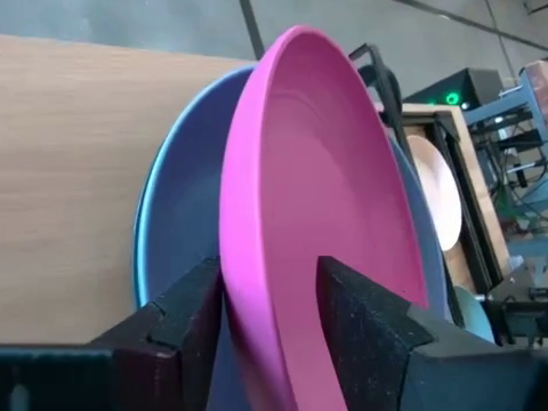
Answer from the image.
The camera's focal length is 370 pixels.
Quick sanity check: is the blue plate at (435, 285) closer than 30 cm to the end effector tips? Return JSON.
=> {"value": true}
